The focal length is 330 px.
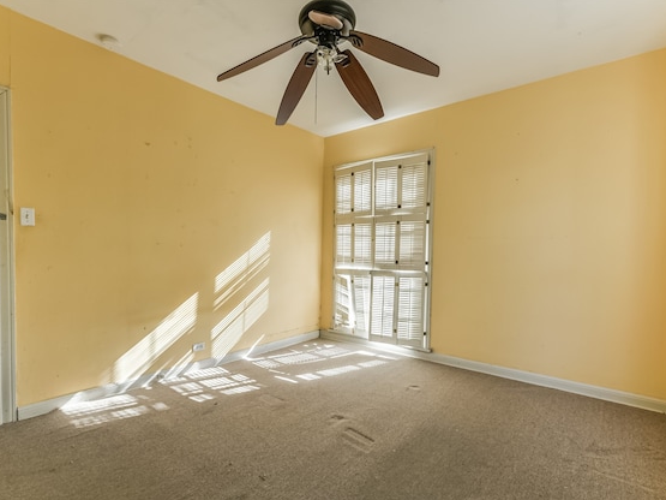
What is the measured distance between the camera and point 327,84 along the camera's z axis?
10.2 ft

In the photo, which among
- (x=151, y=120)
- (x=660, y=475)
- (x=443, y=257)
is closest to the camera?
(x=660, y=475)

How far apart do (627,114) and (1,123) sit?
4.56 metres

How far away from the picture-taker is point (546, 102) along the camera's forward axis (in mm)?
3062

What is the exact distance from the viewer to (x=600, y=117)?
2.84m

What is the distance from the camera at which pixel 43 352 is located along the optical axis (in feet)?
7.40

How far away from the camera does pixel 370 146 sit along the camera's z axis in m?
4.21

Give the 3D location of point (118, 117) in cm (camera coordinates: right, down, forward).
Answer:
(-175, -108, 261)

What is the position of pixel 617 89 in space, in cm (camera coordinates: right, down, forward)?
(228, -129, 278)

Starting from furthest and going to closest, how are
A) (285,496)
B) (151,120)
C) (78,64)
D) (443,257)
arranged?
(443,257), (151,120), (78,64), (285,496)

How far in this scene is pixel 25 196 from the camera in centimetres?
217

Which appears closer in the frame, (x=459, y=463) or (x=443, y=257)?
(x=459, y=463)

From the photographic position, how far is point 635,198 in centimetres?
271

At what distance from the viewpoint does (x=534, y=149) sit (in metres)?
3.13

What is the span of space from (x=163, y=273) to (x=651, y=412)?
4079mm

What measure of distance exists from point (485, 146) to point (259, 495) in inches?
135

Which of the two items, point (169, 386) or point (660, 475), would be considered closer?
point (660, 475)

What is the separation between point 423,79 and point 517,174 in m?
1.26

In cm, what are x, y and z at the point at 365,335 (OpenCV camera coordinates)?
(40, 109, 422)

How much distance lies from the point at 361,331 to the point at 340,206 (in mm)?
1670

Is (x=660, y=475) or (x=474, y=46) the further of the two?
(x=474, y=46)

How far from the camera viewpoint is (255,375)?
10.4 ft

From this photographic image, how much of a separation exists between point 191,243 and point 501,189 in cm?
306
